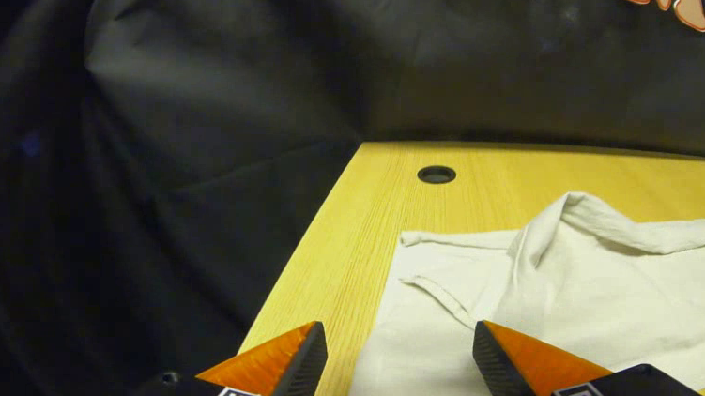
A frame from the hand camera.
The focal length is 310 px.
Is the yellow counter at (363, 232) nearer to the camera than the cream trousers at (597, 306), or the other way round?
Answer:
The cream trousers.
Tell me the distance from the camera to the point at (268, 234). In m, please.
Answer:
About 0.558 m.
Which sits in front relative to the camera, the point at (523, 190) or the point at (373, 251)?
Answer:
The point at (373, 251).
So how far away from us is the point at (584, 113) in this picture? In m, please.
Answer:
About 0.363 m.
